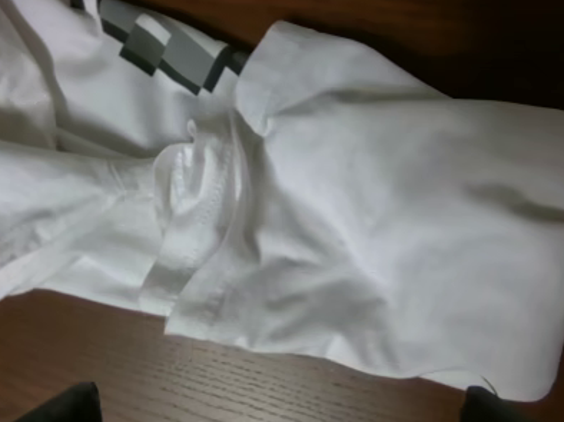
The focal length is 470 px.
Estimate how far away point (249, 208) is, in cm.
22.5
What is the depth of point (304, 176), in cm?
21.8
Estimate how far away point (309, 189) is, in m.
0.218
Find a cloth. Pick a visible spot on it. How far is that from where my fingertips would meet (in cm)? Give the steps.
Where the fingertips would meet: at (279, 421), depth ≈ 9.5 cm
Cloth: at (347, 218), depth ≈ 21.5 cm
Ahead = object depth - fingertip depth = 21.5 - 9.5 = 12.0 cm
Right of the fingertips ≈ 3.1 cm
Down from the fingertips ≈ -5.0 cm
Straight-line distance = sqrt(ahead^2 + right^2 + down^2) = sqrt(12.0^2 + 3.1^2 + (-5.0)^2) = 13.4 cm
